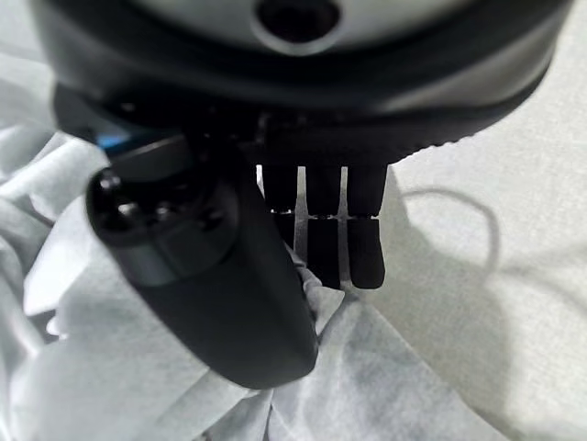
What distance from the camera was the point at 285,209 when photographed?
14.6 cm

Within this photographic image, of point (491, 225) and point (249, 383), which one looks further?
point (491, 225)

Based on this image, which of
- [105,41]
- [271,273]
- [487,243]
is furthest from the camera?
[487,243]

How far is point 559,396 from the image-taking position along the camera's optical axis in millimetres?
131

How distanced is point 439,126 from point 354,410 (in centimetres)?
10.4

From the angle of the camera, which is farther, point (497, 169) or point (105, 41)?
point (497, 169)

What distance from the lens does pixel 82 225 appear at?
13.1 centimetres

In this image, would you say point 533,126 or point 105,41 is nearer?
point 105,41

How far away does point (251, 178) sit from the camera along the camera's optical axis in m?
0.067

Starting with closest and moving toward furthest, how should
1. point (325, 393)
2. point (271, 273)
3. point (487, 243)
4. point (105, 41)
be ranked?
1. point (105, 41)
2. point (271, 273)
3. point (325, 393)
4. point (487, 243)

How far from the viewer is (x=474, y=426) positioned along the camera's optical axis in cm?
11.0

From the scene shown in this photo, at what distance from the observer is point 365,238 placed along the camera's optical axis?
139 millimetres

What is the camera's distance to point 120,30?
0.143 feet

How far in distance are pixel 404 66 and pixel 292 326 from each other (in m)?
0.069

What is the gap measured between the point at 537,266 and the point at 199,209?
7.16 inches

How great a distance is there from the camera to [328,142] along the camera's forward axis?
0.230ft

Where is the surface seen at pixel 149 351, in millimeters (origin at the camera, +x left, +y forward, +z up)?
(54, 104, -45)

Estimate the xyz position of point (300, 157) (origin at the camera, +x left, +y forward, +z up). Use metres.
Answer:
(-0.002, 0.079, 0.021)

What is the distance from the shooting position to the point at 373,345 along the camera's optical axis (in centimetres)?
11.6

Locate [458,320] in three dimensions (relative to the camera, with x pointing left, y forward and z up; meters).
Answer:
(-0.090, 0.150, -0.049)

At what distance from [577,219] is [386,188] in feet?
0.343

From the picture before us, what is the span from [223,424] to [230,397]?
24mm

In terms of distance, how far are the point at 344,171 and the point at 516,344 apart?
5.01 inches
